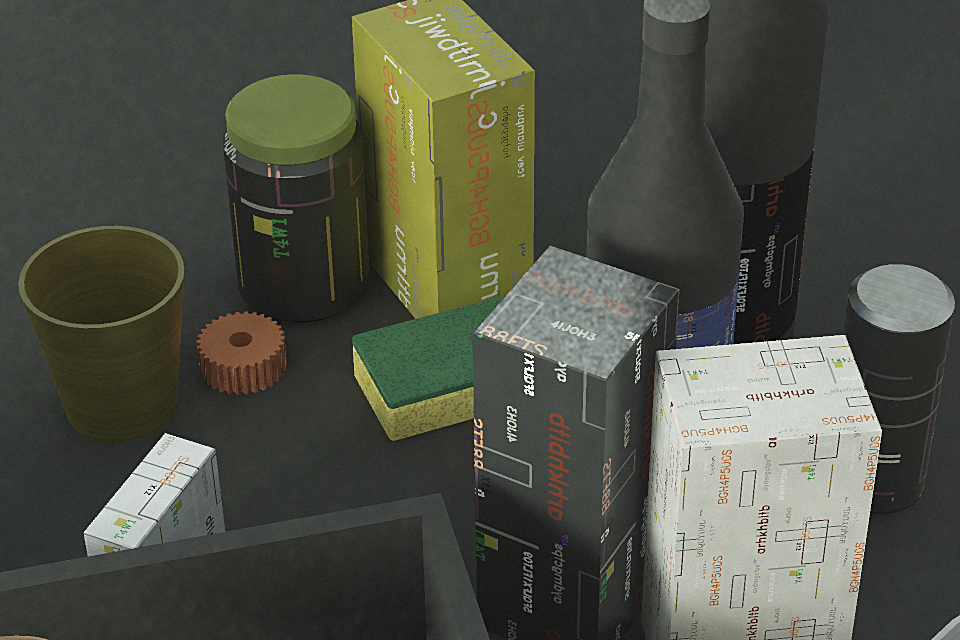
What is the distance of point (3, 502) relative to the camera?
45.84 inches

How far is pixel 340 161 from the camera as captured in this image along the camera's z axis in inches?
47.78

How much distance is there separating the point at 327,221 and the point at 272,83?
87 millimetres

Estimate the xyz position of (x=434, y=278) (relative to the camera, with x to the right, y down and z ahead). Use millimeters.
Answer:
(-26, -24, 1229)

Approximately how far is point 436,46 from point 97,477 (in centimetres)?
30.1

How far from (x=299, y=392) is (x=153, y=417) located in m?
0.086

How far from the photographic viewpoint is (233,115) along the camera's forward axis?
47.88 inches

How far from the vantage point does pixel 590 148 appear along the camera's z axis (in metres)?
1.412

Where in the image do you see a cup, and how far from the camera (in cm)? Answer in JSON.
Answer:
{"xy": [114, 359], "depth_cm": 114.9}

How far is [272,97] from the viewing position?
1230 mm

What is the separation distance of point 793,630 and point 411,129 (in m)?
0.357

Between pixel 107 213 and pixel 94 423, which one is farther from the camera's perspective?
pixel 107 213

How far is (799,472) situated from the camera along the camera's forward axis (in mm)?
946

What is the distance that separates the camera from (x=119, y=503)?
105.3 centimetres

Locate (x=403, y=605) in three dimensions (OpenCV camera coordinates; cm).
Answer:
(-3.6, 13.5, 101.9)

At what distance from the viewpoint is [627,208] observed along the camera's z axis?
1.023 metres

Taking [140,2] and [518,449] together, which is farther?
[140,2]

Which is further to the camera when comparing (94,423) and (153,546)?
(94,423)

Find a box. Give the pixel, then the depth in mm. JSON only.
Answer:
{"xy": [444, 153], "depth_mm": 1173}
